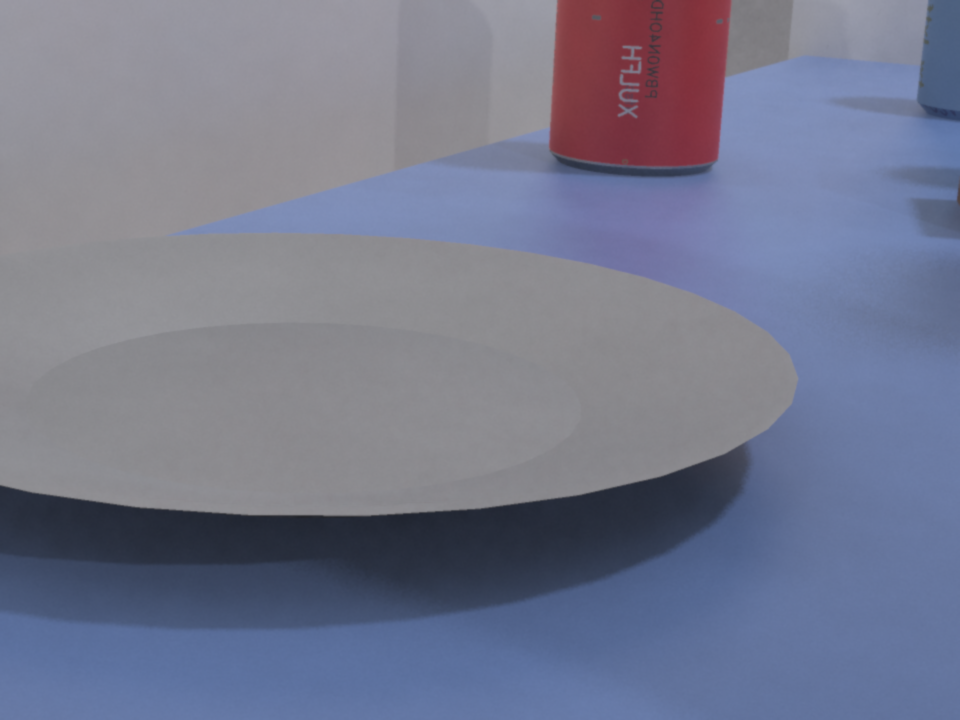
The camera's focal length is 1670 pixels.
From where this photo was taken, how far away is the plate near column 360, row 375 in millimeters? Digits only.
399
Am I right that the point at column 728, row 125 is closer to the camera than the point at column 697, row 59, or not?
no
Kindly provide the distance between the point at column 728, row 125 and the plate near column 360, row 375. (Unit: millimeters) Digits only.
502
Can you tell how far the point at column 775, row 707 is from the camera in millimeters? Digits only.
256
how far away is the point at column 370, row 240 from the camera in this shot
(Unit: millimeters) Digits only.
479
